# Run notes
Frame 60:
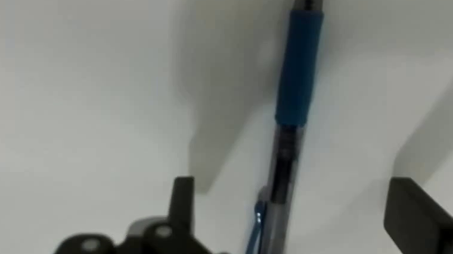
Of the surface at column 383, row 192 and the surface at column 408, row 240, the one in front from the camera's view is the surface at column 408, row 240.
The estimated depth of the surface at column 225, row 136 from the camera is 15.9 cm.
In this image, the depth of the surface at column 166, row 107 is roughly 15.5 cm.
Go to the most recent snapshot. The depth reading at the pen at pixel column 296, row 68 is 14.3 cm.
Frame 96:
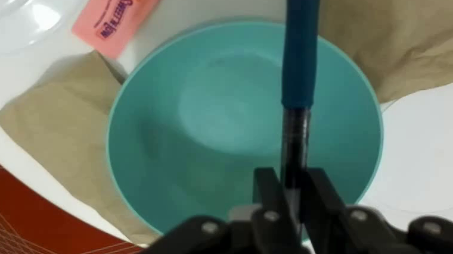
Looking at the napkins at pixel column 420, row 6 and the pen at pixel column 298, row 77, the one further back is the napkins.
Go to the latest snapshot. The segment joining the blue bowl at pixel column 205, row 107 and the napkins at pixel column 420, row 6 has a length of 15.8 cm.
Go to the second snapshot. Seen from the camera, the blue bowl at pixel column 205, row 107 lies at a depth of 32.4 cm.
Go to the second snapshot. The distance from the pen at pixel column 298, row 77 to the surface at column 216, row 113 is 18.0 cm.
